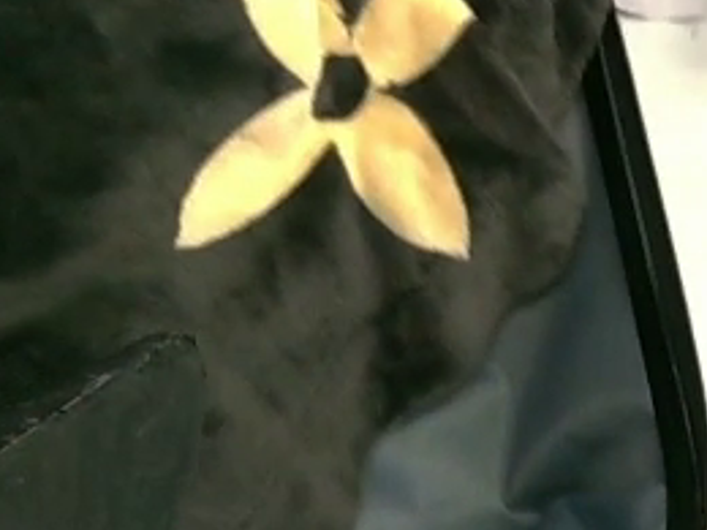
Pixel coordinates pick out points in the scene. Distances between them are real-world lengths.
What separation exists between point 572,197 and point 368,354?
0.319ft

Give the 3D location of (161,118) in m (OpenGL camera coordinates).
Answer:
(-0.058, 0.046, -0.342)

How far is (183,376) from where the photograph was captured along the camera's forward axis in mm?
148

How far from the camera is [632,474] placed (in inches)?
14.37

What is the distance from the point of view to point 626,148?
400 mm

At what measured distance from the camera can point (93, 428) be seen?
120mm

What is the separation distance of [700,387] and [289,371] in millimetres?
143

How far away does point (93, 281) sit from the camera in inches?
13.15

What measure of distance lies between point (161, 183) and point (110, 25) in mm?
50

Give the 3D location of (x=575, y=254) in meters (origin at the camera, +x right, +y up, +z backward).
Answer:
(0.087, 0.004, -0.411)

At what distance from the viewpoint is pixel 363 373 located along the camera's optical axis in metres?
0.405

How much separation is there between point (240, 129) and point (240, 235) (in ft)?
0.118

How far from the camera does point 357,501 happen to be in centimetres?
40.0

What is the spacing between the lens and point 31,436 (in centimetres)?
10.8

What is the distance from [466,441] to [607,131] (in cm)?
13.6

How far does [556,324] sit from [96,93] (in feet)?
0.631

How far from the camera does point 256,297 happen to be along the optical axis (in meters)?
0.376

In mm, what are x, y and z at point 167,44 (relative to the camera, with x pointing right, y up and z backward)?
(-56, 68, -340)
